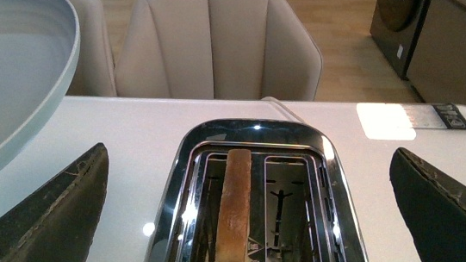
Which way must you shift to be aligned with the chrome toaster: left or right?
Options: left | right
right
you need to point at the chrome toaster - up or down in your camera picture?
Options: up | down
down
From the tips of the fingers, how far is it to the plate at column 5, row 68?
Options: 224 millimetres | 349 millimetres
224 millimetres
How much does the wrist need to advance for the fingertips to be even with the bread?
Options: 30 millimetres | 14 millimetres | 63 millimetres
63 millimetres
how far is the chrome toaster in front of gripper along the direction its pointing
Options: 551 millimetres | 308 millimetres | 96 millimetres | 172 millimetres
96 millimetres
